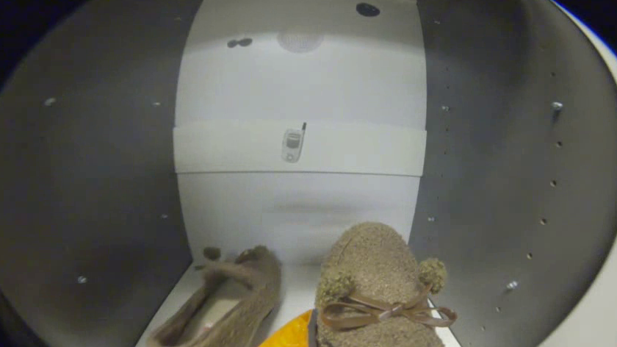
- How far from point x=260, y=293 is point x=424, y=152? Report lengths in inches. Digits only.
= 11.1
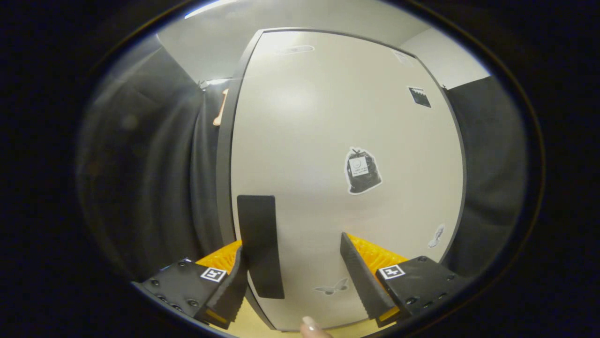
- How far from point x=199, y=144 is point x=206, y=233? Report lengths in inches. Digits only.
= 19.7
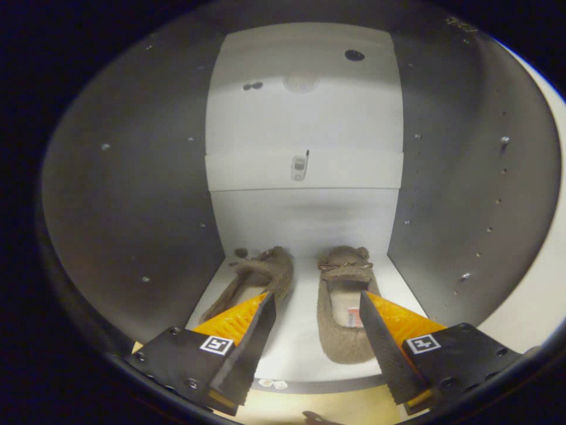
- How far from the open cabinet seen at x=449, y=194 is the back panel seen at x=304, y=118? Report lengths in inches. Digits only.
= 9.7
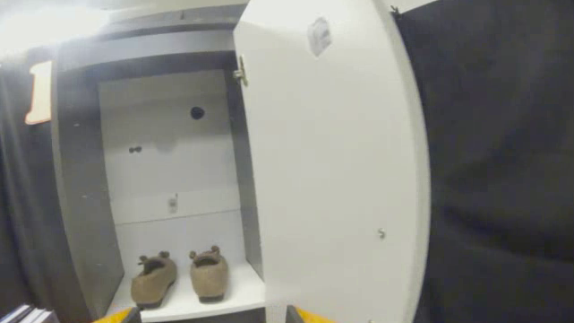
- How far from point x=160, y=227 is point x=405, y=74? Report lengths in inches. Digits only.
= 28.0
